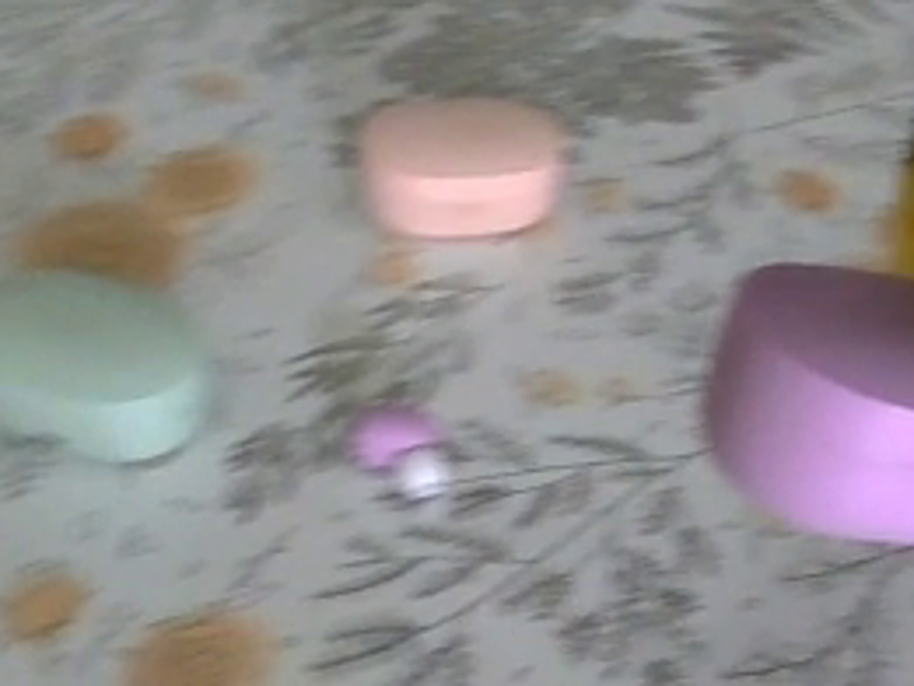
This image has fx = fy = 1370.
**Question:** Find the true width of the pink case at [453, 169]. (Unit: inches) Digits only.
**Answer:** 2.2

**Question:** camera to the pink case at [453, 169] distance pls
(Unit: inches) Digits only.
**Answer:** 15.1

